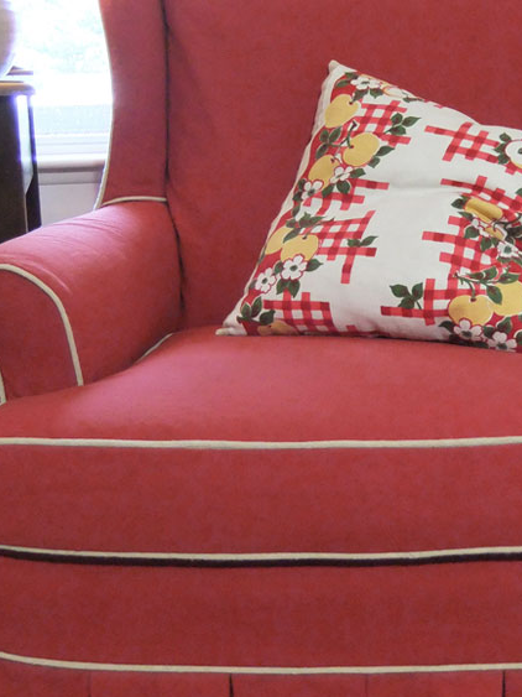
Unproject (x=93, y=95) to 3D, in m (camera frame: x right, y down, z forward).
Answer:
(-0.38, -0.58, 2.17)

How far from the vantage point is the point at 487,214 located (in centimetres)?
116

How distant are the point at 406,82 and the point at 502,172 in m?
0.35

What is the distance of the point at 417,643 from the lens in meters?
0.93

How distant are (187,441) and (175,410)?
0.17 feet

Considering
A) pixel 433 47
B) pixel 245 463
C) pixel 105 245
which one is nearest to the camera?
pixel 245 463

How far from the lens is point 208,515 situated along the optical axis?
0.89m

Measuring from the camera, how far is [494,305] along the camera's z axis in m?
1.10

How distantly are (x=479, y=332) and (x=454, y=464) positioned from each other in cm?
28

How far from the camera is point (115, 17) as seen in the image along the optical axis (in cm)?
145

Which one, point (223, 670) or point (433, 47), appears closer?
point (223, 670)

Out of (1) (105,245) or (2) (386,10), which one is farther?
(2) (386,10)

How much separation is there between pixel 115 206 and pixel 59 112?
82cm

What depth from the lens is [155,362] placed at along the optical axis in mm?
1119

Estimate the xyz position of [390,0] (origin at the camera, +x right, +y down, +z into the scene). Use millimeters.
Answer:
(205, -554, 1464)

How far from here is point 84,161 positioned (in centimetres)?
205

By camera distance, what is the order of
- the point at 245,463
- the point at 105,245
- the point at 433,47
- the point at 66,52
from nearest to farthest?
the point at 245,463 < the point at 105,245 < the point at 433,47 < the point at 66,52

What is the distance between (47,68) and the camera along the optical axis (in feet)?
7.11

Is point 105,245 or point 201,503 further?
point 105,245

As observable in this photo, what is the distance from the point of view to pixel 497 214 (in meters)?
1.16

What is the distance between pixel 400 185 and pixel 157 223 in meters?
0.40

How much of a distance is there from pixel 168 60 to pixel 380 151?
487 millimetres

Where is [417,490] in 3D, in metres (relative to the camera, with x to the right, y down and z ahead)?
(0.14, 0.13, 0.86)
